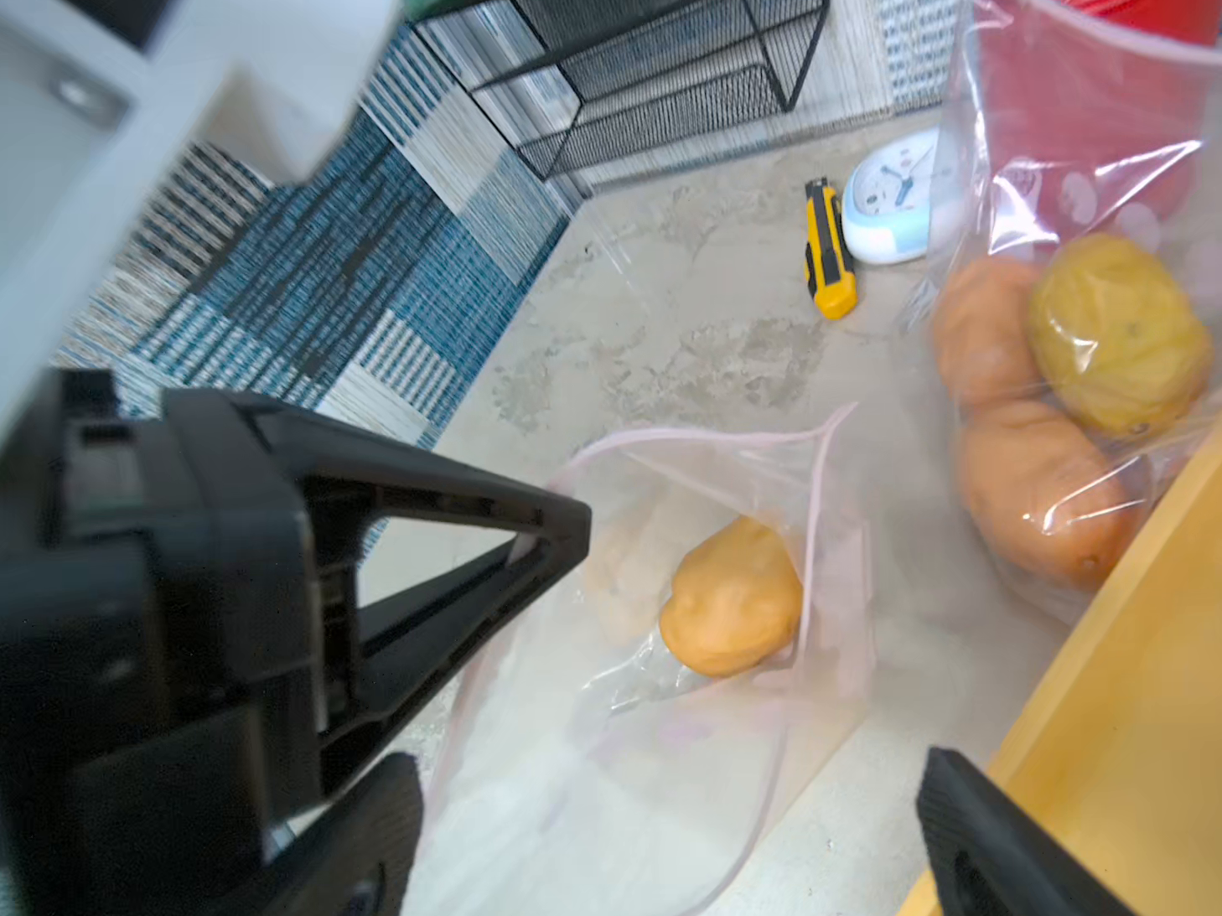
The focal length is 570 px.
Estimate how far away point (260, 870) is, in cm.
6.9
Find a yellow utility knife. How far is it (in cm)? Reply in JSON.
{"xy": [832, 284], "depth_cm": 42.9}
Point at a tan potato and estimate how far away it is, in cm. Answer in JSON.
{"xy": [1039, 483], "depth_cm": 24.1}
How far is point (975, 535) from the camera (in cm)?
30.3
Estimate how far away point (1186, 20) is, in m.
0.261
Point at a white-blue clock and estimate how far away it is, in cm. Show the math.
Position in the image: (888, 187)
Edge pixels: (845, 189), (930, 199)
Size in pixels = √((930 - 845)² + (199 - 189)²) = 86 px
Physical size ≈ 6.8 cm
Depth = focal length × physical size / size in pixels = 570 × 6.8 / 86 = 45.1 cm
